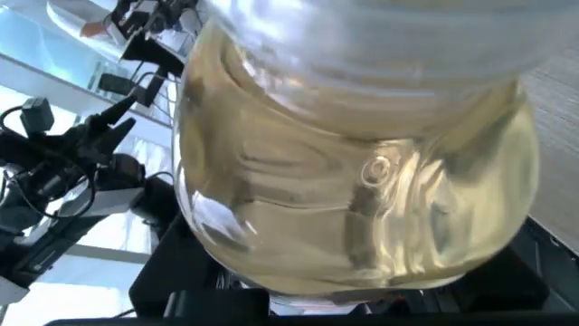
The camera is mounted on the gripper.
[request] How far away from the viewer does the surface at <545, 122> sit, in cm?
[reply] 28.3 cm
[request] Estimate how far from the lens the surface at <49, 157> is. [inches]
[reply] 19.3 in
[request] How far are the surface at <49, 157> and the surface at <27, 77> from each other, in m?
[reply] 3.484 m
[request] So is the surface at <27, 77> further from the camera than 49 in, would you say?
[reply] yes
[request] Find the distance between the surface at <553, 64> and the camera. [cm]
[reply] 29.9 cm
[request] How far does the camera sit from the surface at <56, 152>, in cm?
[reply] 49.4 cm
